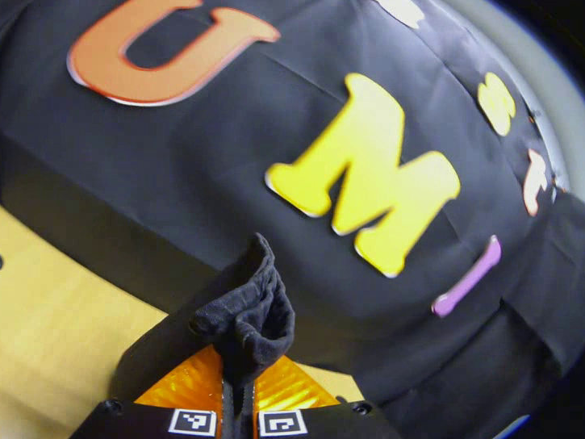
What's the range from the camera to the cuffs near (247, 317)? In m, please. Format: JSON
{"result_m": 0.109}
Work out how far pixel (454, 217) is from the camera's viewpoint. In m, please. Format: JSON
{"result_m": 0.557}
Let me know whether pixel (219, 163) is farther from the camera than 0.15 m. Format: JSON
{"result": true}
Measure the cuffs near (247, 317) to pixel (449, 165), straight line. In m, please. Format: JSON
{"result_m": 0.590}
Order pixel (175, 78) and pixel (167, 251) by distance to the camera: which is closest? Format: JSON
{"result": "pixel (175, 78)"}
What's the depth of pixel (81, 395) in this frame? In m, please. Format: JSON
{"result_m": 0.176}
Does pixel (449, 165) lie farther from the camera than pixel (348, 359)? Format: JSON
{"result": false}
